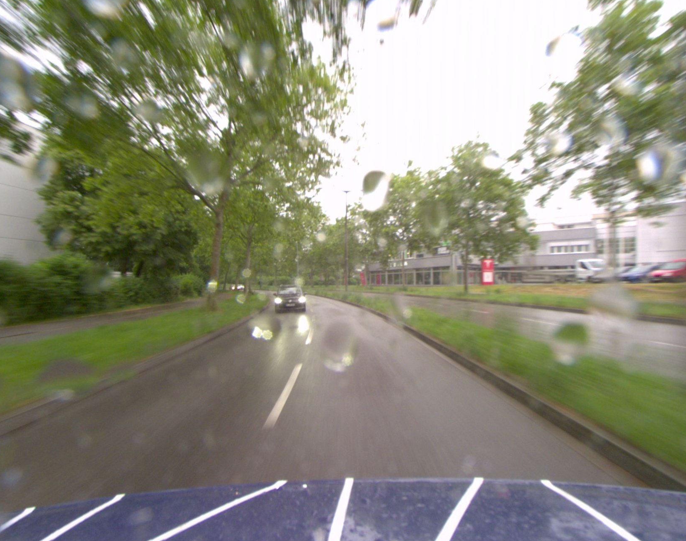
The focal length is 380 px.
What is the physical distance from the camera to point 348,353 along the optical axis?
29.7ft

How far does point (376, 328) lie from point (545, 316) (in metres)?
7.29

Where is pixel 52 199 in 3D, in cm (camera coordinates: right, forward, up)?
(-2063, 2789, 495)

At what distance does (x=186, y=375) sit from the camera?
24.5 feet

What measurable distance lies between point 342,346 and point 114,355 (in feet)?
17.5

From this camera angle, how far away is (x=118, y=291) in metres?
23.6

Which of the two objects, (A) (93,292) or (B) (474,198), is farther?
(B) (474,198)

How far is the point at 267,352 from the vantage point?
978cm

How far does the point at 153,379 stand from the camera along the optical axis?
7.27 meters

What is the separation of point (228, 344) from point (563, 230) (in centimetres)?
5775

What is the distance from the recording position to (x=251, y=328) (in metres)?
15.1

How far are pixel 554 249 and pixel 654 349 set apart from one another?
5472cm

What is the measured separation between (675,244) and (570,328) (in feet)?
166

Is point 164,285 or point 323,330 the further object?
point 164,285

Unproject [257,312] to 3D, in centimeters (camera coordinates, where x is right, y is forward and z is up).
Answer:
(-483, 2181, -241)

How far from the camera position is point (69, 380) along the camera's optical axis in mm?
6481

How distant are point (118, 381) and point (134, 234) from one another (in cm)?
2327

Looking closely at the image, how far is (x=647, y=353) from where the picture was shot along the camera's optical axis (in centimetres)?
785

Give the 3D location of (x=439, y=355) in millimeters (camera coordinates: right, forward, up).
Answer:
(2086, 8102, -1830)

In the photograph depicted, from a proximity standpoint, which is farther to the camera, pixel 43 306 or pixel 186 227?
pixel 186 227

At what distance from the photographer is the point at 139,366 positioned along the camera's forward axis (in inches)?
302

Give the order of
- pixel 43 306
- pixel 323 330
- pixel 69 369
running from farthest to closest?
pixel 43 306 → pixel 323 330 → pixel 69 369

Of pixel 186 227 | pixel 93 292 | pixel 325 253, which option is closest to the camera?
pixel 93 292
